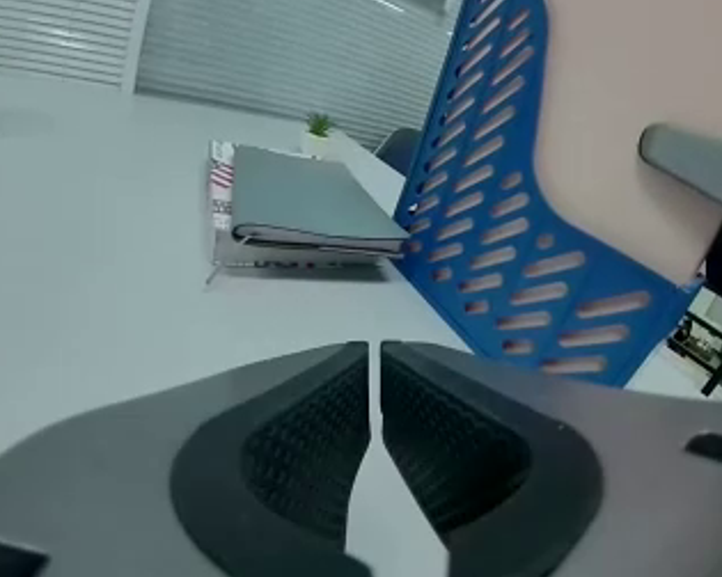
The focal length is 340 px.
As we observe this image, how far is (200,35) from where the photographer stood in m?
0.620

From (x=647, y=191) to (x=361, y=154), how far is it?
2.060ft

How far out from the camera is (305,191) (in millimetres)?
313

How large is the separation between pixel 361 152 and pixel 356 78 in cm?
29.9

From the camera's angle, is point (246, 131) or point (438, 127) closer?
point (438, 127)

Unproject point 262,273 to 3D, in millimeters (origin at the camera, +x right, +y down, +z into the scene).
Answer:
(-77, -10, 271)

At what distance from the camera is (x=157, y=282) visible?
226mm

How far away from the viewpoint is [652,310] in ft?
0.523

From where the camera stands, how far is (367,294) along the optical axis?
29.3cm

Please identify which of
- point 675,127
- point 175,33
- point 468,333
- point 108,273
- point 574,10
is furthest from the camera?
point 175,33

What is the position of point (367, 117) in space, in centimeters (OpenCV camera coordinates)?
(1.9, -50.3, 93.7)

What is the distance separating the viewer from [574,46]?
0.538ft

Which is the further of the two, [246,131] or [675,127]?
[246,131]

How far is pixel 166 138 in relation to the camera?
0.451m

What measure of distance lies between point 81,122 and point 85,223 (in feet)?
1.027

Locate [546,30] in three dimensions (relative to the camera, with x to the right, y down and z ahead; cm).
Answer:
(13.2, -17.0, 17.4)

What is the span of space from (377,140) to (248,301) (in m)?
0.895

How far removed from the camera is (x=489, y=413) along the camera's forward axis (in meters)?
0.073

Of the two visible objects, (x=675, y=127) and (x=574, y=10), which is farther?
(x=574, y=10)

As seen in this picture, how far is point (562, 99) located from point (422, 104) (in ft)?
3.051

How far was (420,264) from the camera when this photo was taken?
0.314 m

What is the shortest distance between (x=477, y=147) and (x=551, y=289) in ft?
0.397

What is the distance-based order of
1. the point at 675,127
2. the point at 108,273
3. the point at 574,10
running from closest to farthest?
the point at 675,127 < the point at 574,10 < the point at 108,273
